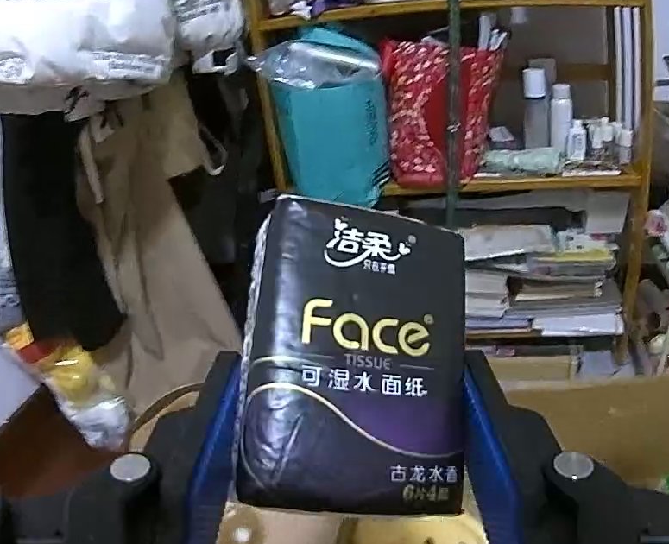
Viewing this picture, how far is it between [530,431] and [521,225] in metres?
0.979

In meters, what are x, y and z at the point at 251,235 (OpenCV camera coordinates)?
(-0.174, -0.076, 1.112)

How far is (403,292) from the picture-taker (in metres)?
0.109

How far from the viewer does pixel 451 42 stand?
0.764 m

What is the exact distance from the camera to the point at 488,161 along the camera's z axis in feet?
3.083

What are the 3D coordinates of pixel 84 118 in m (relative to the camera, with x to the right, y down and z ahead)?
(-0.424, -0.250, 0.800)

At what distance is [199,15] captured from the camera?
2.412ft

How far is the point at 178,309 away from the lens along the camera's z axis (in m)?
1.033

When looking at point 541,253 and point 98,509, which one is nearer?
point 98,509

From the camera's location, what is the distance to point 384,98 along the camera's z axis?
2.888ft

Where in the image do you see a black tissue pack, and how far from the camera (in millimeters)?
(355, 357), 102 millimeters

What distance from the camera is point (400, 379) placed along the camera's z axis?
10.2 cm

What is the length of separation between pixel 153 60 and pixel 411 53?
0.426 meters

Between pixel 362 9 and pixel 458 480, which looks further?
pixel 362 9

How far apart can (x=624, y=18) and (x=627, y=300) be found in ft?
1.905

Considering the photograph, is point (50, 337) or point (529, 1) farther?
point (50, 337)

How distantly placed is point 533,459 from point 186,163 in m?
0.954

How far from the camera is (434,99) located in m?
0.847
